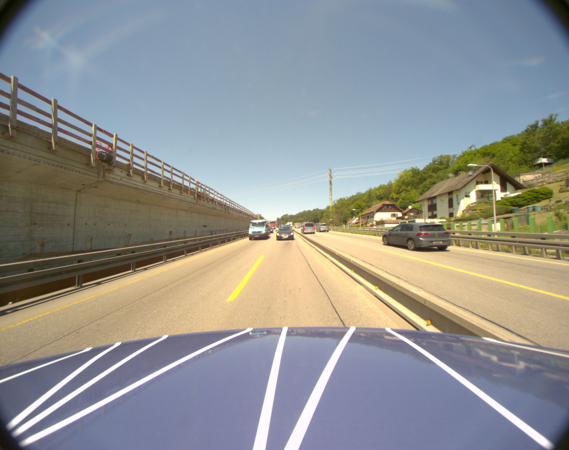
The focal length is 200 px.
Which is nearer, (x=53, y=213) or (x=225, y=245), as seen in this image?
(x=53, y=213)

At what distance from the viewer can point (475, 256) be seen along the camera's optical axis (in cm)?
888

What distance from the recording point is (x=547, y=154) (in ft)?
194

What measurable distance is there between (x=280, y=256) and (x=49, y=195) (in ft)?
32.1

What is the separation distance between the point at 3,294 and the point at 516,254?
16.8 m

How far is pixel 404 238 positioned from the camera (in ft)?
35.5

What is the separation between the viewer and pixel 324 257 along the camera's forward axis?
9313 mm

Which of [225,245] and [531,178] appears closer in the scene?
[225,245]

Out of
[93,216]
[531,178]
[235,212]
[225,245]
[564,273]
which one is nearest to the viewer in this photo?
[564,273]

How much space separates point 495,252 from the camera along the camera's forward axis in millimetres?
9805

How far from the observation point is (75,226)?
8.80 metres

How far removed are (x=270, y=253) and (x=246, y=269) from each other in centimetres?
436

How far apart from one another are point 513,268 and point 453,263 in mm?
1557

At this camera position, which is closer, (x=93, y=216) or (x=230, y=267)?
(x=230, y=267)

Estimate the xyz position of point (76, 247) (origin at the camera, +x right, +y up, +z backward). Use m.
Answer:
(-9.26, -0.89, -8.82)

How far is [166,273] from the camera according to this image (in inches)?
298

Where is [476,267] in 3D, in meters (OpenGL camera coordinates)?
(6.69, -1.41, -6.99)

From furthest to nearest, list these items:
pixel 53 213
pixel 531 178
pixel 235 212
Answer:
pixel 531 178, pixel 235 212, pixel 53 213

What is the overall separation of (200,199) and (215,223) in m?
8.46

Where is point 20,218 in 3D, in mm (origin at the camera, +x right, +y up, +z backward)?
(-9245, 310, -6966)

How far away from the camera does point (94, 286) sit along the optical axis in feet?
20.3

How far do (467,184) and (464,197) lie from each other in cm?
245

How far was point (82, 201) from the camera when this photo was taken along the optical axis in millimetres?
9115
